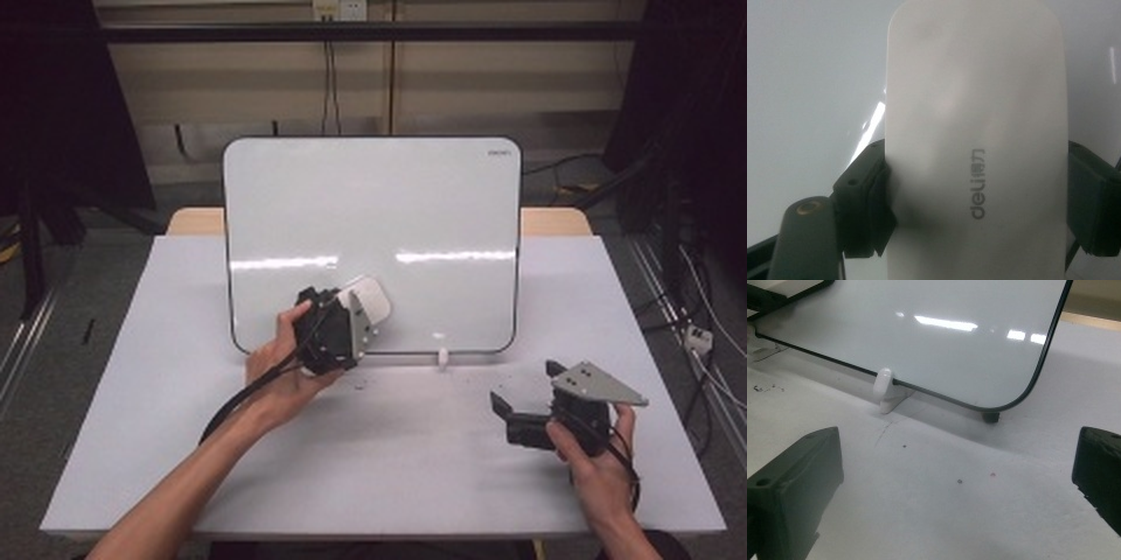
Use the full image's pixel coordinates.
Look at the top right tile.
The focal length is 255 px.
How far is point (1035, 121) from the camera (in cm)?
8.1
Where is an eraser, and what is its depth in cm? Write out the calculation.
Location: (975, 140)
Edge pixels: (885, 140), (1067, 140)
Apparent size = 1067 − 885 = 182 px
Real size ≈ 5.9 cm
Distance from the camera = focal length × real size ÷ apparent size = 255 × 5.9 ÷ 182 = 8.3 cm
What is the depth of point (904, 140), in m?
0.08
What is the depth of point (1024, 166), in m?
0.08
